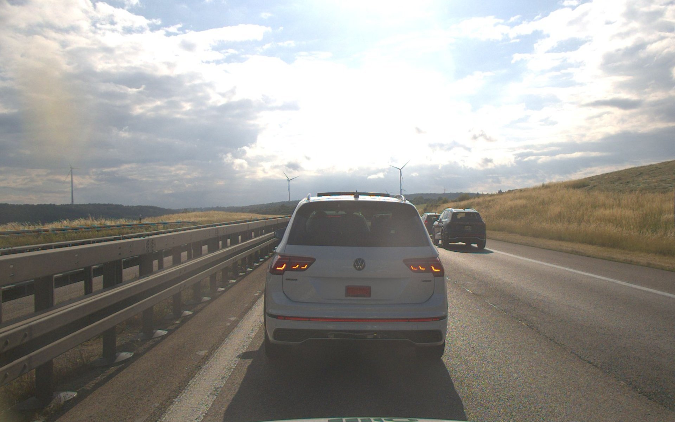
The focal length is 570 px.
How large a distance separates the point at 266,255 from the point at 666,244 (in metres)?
15.2

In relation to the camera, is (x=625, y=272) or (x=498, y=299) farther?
(x=625, y=272)

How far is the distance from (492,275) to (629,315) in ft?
16.7

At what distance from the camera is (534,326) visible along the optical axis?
24.6 feet

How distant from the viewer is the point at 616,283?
12.4 metres

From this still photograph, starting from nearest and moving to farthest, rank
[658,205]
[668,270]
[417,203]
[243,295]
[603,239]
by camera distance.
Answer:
[417,203]
[243,295]
[668,270]
[603,239]
[658,205]

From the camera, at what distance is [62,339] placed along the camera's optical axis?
4.17 metres

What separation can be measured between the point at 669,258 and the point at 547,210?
3141 centimetres

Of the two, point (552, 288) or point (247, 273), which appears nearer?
point (552, 288)

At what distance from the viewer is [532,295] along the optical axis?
10452 millimetres

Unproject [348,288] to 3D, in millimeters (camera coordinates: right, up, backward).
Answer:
(51, -692, -5111)

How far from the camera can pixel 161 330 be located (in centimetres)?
790

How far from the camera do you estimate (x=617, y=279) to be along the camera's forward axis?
1325 cm

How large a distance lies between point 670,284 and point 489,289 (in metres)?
4.59

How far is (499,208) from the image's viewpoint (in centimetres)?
6365

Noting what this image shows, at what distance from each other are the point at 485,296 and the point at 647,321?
2786mm

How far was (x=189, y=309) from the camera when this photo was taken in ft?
31.4

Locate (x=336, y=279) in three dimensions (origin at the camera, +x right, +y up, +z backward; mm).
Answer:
(-62, -623, -5156)

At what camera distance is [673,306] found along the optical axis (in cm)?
940

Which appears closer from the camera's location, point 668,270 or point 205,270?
point 205,270

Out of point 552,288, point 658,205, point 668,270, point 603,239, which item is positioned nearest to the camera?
point 552,288

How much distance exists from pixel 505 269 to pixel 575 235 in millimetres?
17398

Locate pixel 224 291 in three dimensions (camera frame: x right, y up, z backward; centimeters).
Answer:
(-237, -159, -1138)
